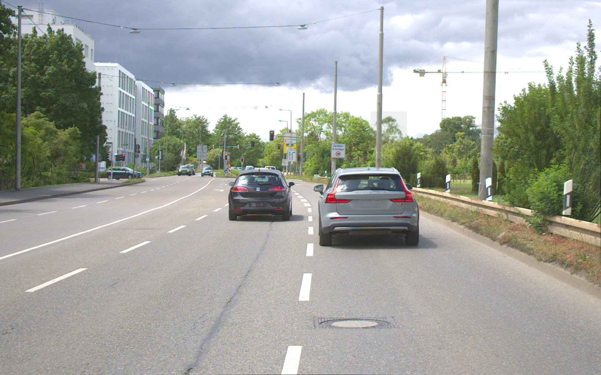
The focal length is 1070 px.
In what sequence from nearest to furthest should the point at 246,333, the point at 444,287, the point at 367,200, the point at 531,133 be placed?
the point at 246,333
the point at 444,287
the point at 367,200
the point at 531,133

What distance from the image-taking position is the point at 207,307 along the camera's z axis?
1152cm

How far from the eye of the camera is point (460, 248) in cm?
1966

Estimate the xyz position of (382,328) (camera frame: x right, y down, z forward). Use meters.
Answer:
(0.80, 1.37, 10.19)

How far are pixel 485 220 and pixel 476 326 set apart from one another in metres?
12.7

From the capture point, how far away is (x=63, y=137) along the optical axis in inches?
2909

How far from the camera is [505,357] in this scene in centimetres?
850

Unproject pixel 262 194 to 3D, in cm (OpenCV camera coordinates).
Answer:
(-98, 28, 2919)

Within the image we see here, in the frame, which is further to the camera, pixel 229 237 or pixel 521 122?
pixel 229 237

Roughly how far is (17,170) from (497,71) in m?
43.2

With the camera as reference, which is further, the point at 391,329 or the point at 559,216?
the point at 559,216

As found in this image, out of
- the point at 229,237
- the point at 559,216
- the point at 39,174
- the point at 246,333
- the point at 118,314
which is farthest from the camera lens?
the point at 39,174

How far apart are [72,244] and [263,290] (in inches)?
330

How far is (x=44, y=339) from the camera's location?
929cm

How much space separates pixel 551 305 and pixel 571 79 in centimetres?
709

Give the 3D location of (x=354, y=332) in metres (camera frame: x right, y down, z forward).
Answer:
(0.51, 1.35, 9.74)

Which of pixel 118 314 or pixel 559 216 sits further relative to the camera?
pixel 559 216

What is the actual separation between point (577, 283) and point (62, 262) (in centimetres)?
785

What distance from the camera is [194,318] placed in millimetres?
10720

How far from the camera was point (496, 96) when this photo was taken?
25735 mm

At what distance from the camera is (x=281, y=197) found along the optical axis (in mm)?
29472

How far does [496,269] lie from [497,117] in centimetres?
1068

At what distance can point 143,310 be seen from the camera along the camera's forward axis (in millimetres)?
11210
